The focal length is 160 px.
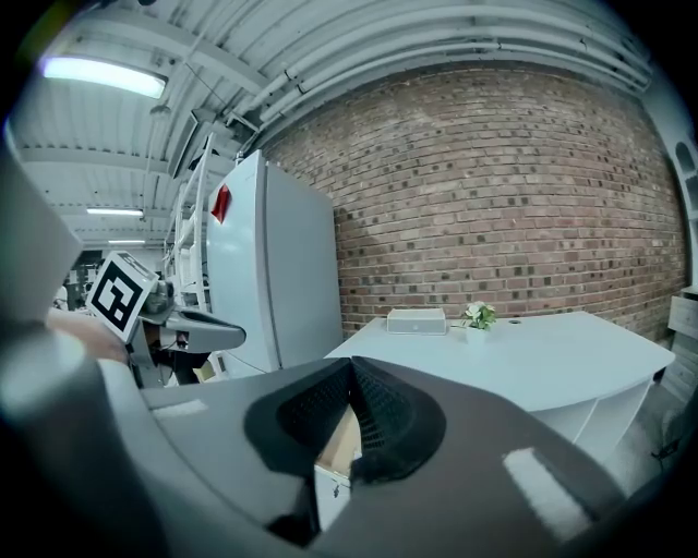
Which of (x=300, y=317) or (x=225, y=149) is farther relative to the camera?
(x=225, y=149)

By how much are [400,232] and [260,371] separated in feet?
3.034

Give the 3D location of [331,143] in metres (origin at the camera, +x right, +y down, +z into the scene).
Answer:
(-0.157, -0.987, 1.023)

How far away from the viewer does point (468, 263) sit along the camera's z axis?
0.718 metres

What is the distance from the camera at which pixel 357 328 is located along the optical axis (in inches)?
40.27

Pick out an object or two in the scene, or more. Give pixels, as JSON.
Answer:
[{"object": "drawer", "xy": [333, 478]}]

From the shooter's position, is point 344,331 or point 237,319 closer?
point 237,319

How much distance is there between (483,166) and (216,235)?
1366mm

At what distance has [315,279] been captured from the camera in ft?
2.595

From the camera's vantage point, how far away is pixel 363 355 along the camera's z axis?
53.4 cm

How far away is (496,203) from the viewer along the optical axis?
623 millimetres

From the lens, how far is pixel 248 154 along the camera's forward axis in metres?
1.477

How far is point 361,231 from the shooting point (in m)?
0.969

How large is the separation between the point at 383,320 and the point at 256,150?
3.212 ft

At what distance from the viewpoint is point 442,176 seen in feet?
2.402

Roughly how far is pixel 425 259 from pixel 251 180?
85.4cm

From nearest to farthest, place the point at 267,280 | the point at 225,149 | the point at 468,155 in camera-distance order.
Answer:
1. the point at 267,280
2. the point at 468,155
3. the point at 225,149

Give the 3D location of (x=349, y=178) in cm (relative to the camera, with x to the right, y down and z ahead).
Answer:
(-1.7, -63.8, 97.9)
